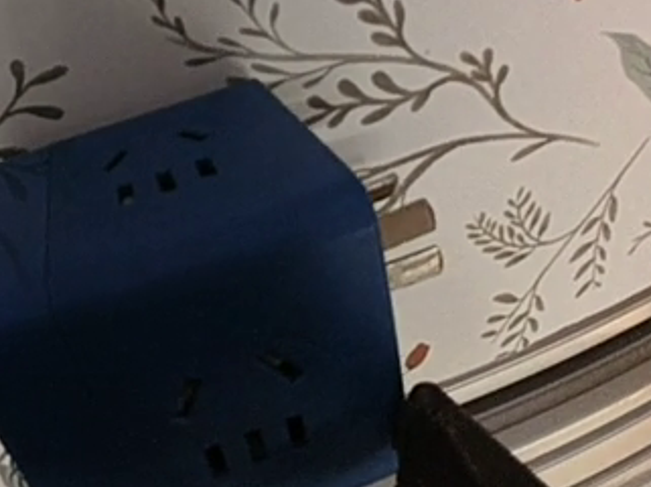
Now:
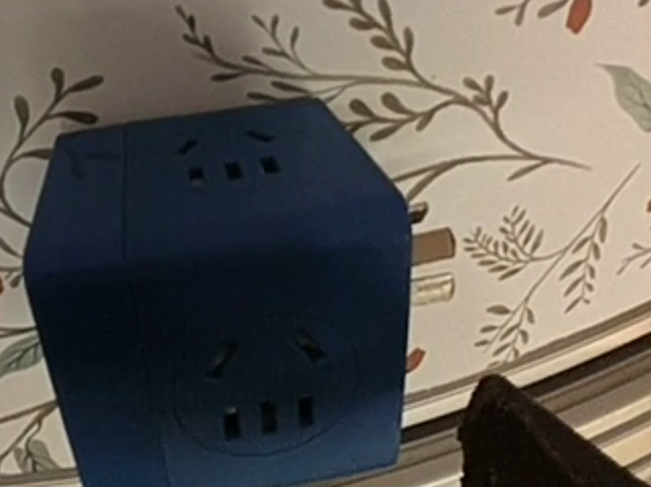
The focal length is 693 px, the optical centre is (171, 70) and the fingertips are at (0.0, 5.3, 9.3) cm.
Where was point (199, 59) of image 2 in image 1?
[171, 43]
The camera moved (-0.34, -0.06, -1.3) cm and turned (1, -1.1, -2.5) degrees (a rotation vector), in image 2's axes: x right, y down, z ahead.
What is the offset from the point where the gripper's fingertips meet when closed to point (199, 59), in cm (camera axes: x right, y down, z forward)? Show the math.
In image 1: (171, 43)
Lens distortion: small
With the camera's turn undone = (171, 43) rotated by (-1, 1.1, 2.5) degrees = (185, 55)
Parallax in x = 185 - 199 = -14 px
Pixels from centre = 185 - 171 = 14 px
Depth = (focal length * move right - pixels from centre * move ahead) / parallax = (693 * (-0.34) - 14 * (-1.3)) / (-14) = (-235.62 - (-18.2)) / (-14) = -217.42 / (-14) = 15.5 cm
Right of the camera = (x - centre x) * depth / focal length = (199 - 171) * 15.5 / 693 = 0.6 cm
Down from the camera = (y - centre y) * depth / focal length = (59 - 70) * 15.5 / 693 = -0.2 cm
From the fingertips = (right, down, depth) - fingertips = (0.6, -0.2, 15.5) - (0.0, 5.3, 9.3) = (0.6, -5.5, 6.2) cm
If I closed now, would that point be between the fingertips? no
